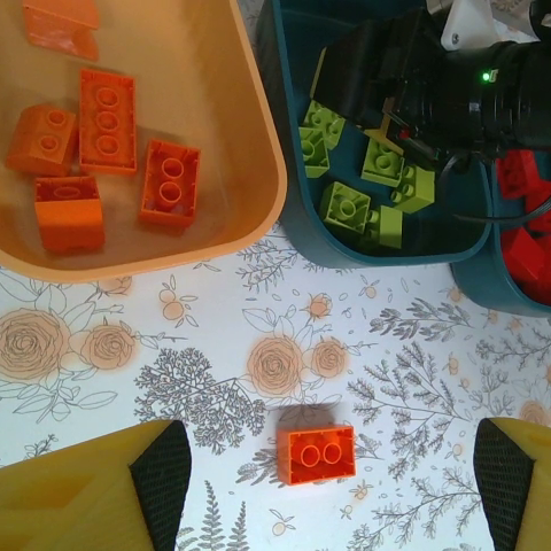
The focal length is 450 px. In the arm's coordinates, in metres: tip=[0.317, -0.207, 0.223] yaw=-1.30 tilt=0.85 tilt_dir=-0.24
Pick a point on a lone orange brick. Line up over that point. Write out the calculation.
Lone orange brick: pixel (316, 455)
Where the gripper would land: (164, 412)
Offset right in the picture ≈ 0.093 m
Offset up in the picture ≈ -0.028 m
Picture right, in the arm's axes = (cos(yaw), sin(yaw)) = (cos(-1.30), sin(-1.30)) = (0.267, -0.964)
Picture up, in the arm's axes = (-sin(yaw), cos(yaw)) = (0.964, 0.267)
Move = offset right × picture right + offset up × picture up = 0.093 × (0.267, -0.964) + (-0.028) × (0.964, 0.267) = (-0.002, -0.097) m
Goal = tip + move = (0.317, -0.207) + (-0.002, -0.097) = (0.315, -0.304) m
Distance to move = √((-0.002)² + (-0.097)²) = 0.097 m
Lined up before moving (within 0.02 m)? 0.097 ≥ 0.02, so no
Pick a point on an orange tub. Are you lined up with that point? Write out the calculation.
Orange tub: pixel (211, 80)
Where the gripper would land: (164, 412)
Offset right in the picture ≈ 0.011 m
Offset up in the picture ≈ 0.220 m
Picture right, in the arm's axes = (cos(yaw), sin(yaw)) = (cos(-1.30), sin(-1.30)) = (0.267, -0.964)
Picture up, in the arm's axes = (-sin(yaw), cos(yaw)) = (0.964, 0.267)
Move = offset right × picture right + offset up × picture up = 0.011 × (0.267, -0.964) + 0.220 × (0.964, 0.267) = (0.215, 0.048) m
Goal = tip + move = (0.317, -0.207) + (0.215, 0.048) = (0.532, -0.159) m
Distance to move = √(0.215² + 0.048²) = 0.220 m
Lined up (within 0.02 m)? 0.220 ≥ 0.02, so no
